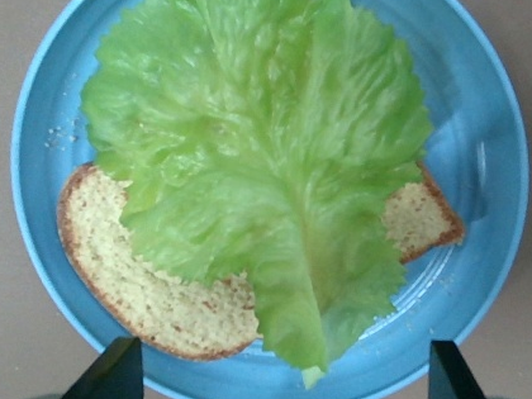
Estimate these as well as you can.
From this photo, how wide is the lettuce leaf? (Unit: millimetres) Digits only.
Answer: 140
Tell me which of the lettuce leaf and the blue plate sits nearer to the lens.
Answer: lettuce leaf
